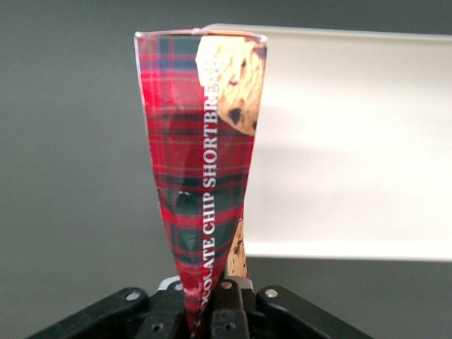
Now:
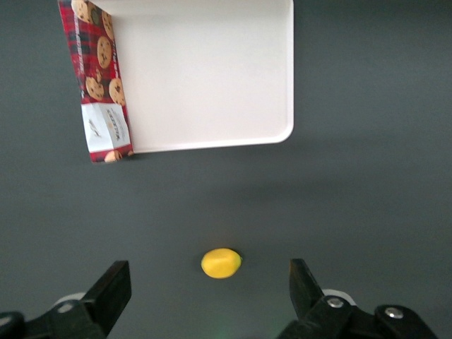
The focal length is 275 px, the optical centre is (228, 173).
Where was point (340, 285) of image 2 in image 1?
out of view
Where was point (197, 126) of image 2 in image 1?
[338, 223]
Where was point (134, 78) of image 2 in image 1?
[263, 148]
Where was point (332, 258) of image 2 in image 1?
out of view
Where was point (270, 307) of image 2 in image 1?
out of view
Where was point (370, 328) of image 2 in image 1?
on the gripper
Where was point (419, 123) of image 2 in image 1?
out of view
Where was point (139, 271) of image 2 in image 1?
out of view
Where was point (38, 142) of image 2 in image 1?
[103, 220]
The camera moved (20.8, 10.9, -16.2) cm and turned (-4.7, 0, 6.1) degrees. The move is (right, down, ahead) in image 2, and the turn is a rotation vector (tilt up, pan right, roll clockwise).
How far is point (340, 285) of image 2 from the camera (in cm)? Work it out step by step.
Same point in image 1: out of view, so can't triangulate
Depth ≈ 64.4 cm
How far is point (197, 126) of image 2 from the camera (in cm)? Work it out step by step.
Same point in image 1: (338, 223)
Lens distortion: small
With the camera's turn undone = (338, 223) rotated by (4.7, 0, -6.1) degrees = (340, 188)
Disparity in x = 340 - 197 = 143 px
Pixels from centre = 340 - 228 = 112 px
Depth = (focal length · move right - pixels from centre · move ahead) / disparity = (275 · 20.8 - 112 · (-16.2)) / 143 = (5720 - (-1814.4)) / 143 = 7534.4 / 143 = 52.7 cm
